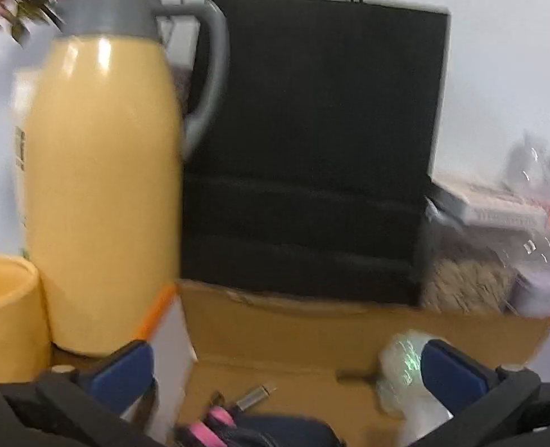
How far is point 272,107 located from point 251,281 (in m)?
0.183

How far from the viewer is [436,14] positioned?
349 millimetres

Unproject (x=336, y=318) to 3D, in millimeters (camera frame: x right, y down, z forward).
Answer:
(45, 71, 306)

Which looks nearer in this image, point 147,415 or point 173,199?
point 147,415

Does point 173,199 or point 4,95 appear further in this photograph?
point 4,95

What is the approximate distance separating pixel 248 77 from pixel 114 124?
0.171 m

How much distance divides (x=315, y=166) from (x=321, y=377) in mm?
204

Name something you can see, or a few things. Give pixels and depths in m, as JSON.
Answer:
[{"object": "dark case", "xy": [291, 433], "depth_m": 0.222}]

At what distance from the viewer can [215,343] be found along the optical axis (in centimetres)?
32.0

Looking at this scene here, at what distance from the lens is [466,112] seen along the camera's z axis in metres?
0.486

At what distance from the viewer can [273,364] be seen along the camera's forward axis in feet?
1.059

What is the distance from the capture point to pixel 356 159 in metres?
0.407

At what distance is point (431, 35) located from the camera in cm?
35.8

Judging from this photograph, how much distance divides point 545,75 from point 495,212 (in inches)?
10.57

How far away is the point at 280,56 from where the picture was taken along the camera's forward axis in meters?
0.396

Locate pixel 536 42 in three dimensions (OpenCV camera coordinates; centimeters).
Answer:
(34.7, -24.7, 44.5)

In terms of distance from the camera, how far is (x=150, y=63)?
297 millimetres
